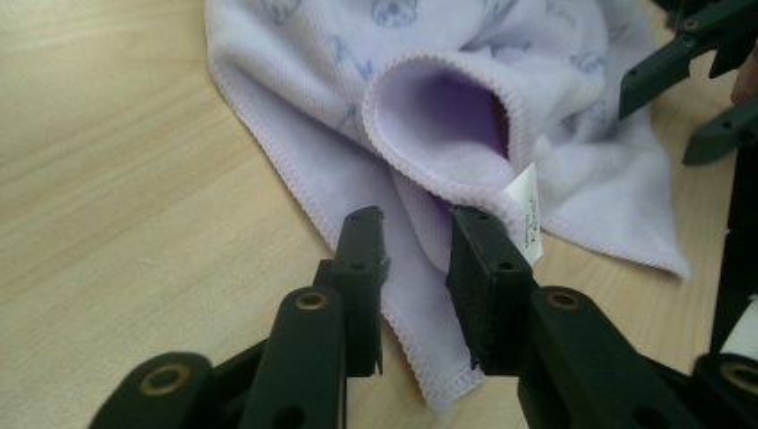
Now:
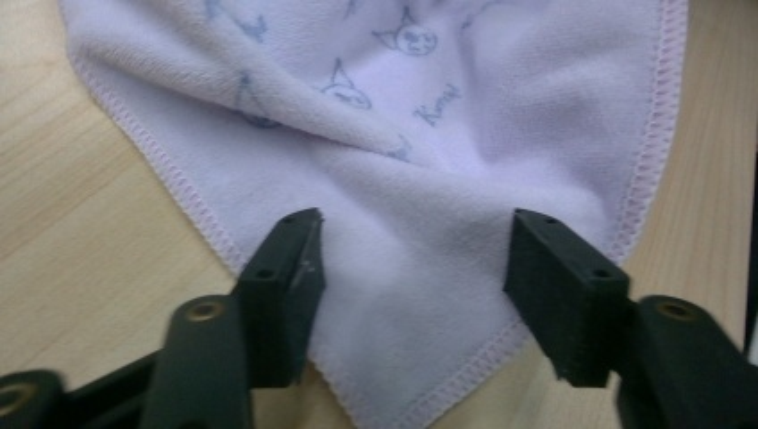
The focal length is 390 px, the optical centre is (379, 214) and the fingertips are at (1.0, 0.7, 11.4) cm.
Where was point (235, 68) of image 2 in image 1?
[347, 101]
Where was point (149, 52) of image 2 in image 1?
[281, 71]
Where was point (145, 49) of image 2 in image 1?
[278, 68]
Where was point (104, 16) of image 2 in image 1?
[248, 35]
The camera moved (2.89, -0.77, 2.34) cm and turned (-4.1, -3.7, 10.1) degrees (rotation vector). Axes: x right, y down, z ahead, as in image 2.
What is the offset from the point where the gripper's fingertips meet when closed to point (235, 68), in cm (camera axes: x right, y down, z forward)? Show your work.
In image 1: (347, 101)
Lens distortion: small
With the camera's turn undone = (347, 101) rotated by (4.1, 3.7, -10.1) degrees = (350, 76)
Disparity in x = 350 − 235 = 115 px
Pixels from centre = 350 − 379 = -29 px
Depth = (focal length × move right − pixels from centre × move ahead) / disparity = (390 × 2.89 − (-29) × 2.34) / 115 = (1127.1 − (-67.86)) / 115 = 1194.96 / 115 = 10.4 cm
Right of the camera = (x − centre x) × depth / focal length = (235 − 379) × 10.4 / 390 = -3.8 cm
Down from the camera = (y − centre y) × depth / focal length = (68 − 214) × 10.4 / 390 = -3.9 cm
Offset = (right, down, depth) − fingertips = (-3.8, -3.9, 10.4) − (1.0, 0.7, 11.4) = (-4.8, -4.6, -1.0) cm
Between the fingers? no
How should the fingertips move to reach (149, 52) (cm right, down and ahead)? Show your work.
In image 1: (281, 71)
Lens distortion: small
With the camera's turn undone = (281, 71) rotated by (4.1, 3.7, -10.1) degrees = (279, 59)
Disparity in x = 279 − 149 = 130 px
Pixels from centre = 279 − 379 = -100 px
Depth = (focal length × move right − pixels from centre × move ahead) / disparity = (390 × 2.89 − (-100) × 2.34) / 130 = (1127.1 − (-234)) / 130 = 1361.1 / 130 = 10.5 cm
Right of the camera = (x − centre x) × depth / focal length = (149 − 379) × 10.5 / 390 = -6.2 cm
Down from the camera = (y − centre y) × depth / focal length = (52 − 214) × 10.5 / 390 = -4.4 cm
Offset = (right, down, depth) − fingertips = (-6.2, -4.4, 10.5) − (1.0, 0.7, 11.4) = (-7.2, -5.1, -0.9) cm
Between the fingers? no
